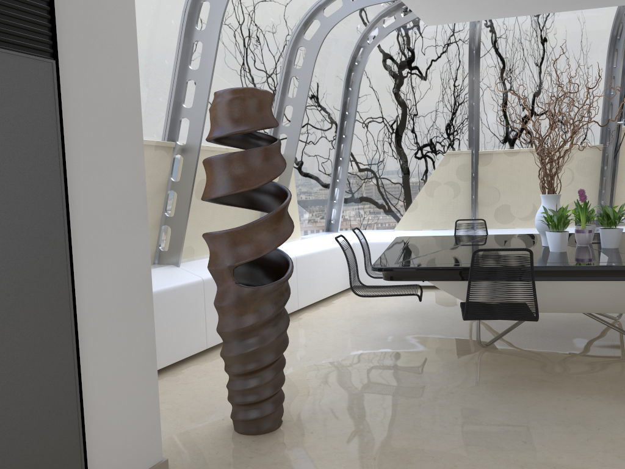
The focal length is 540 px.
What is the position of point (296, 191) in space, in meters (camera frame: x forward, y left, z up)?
(6.55, 0.19, 0.52)

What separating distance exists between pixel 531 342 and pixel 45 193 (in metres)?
3.80

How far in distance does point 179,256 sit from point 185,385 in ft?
3.75

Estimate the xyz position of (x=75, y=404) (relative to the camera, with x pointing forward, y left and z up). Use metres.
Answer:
(2.09, 0.91, -0.66)

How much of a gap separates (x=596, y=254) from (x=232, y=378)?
2714 mm

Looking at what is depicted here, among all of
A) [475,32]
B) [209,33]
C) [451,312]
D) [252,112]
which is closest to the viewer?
[252,112]

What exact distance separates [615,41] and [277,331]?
18.2 feet

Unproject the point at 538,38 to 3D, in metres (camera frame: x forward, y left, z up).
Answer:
(6.24, -2.60, 2.25)

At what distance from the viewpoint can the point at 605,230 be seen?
4.23m

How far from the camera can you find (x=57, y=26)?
2038 mm

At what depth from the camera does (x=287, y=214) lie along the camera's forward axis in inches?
114

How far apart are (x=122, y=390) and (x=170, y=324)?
1.70 meters

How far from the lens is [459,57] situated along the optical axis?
652 cm

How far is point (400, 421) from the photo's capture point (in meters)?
3.00

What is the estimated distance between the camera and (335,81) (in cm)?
663

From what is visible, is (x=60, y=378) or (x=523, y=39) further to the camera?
(x=523, y=39)

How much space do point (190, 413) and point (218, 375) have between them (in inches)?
26.2

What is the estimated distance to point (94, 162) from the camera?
2190mm

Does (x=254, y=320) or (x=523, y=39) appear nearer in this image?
(x=254, y=320)

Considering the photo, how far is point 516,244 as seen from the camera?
477 cm

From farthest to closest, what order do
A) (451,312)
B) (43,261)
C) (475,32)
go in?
(475,32), (451,312), (43,261)

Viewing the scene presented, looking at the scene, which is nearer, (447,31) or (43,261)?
(43,261)

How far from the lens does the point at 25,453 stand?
191cm
